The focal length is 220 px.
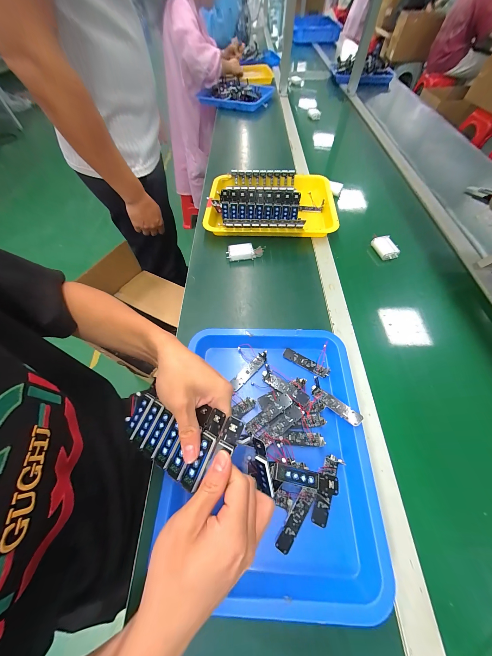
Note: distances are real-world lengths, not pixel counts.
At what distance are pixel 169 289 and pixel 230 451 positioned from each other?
32.42 inches

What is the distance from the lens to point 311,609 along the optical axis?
8.65 inches

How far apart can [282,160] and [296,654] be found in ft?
5.22

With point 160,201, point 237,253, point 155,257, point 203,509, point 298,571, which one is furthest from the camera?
point 155,257

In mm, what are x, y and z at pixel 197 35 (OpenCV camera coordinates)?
(-219, -1331, 997)

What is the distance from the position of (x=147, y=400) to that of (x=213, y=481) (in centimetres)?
13.3

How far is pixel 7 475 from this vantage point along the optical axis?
0.617 feet

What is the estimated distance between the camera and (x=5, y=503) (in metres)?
0.18

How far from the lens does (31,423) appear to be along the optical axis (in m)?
0.22

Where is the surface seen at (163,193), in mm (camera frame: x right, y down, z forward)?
(-330, -538, 878)

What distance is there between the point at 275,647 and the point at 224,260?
0.59 m

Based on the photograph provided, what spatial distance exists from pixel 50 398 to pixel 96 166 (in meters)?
0.49

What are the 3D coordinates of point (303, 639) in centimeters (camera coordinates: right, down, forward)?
(6.5, 35.4, 24.9)

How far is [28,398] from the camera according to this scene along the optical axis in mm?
221

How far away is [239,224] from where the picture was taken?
516mm

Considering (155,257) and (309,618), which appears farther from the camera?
(155,257)

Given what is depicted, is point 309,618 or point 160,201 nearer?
point 309,618

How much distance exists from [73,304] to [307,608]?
0.44m

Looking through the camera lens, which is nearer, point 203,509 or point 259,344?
point 203,509

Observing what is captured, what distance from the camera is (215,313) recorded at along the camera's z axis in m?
0.45

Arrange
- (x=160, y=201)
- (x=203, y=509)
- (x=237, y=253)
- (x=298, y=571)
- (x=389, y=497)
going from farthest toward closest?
(x=160, y=201) → (x=237, y=253) → (x=389, y=497) → (x=298, y=571) → (x=203, y=509)

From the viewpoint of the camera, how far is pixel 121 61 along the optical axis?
1.594 feet

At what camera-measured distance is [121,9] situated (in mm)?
462
